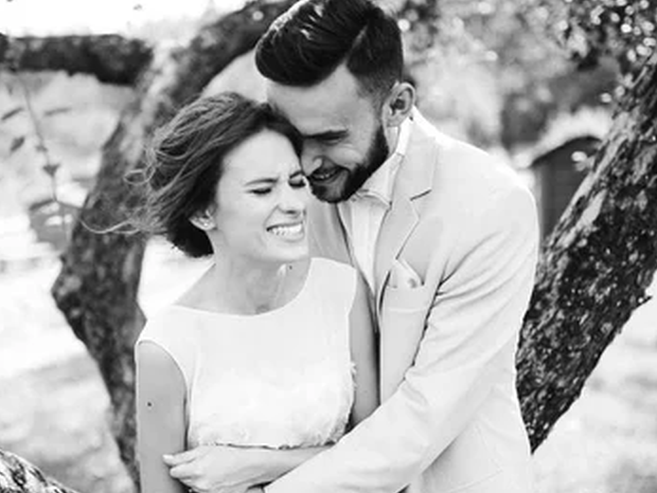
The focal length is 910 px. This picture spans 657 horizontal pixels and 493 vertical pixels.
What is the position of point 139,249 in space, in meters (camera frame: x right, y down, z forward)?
(-0.87, 0.01, 4.16)

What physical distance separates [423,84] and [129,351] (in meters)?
4.79

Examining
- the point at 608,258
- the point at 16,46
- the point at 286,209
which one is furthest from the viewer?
the point at 16,46

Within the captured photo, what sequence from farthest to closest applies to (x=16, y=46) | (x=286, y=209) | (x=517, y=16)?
(x=517, y=16) → (x=16, y=46) → (x=286, y=209)

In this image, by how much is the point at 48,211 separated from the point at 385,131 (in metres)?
1.93

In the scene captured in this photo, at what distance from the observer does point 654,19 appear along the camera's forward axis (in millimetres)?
5291

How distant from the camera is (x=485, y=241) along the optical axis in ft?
7.76

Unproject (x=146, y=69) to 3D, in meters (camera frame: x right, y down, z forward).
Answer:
(-0.92, -0.89, 4.66)

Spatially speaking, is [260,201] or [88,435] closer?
[260,201]

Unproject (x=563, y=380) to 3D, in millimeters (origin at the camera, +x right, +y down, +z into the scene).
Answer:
(802, 456, 3065)

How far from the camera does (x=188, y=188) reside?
7.94 ft

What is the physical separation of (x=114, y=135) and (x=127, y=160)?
0.86 ft

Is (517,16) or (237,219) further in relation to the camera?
(517,16)

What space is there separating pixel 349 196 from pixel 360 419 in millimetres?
619

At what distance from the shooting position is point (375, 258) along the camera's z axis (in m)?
2.50

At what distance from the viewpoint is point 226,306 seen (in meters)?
2.42

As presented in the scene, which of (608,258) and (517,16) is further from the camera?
(517,16)

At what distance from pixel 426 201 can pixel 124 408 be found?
2.16m

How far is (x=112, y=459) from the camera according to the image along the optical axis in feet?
24.9

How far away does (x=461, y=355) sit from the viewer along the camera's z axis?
7.58 feet

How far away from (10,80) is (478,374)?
3.15 metres

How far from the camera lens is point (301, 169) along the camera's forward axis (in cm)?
248

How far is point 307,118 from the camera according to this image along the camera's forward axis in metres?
2.48
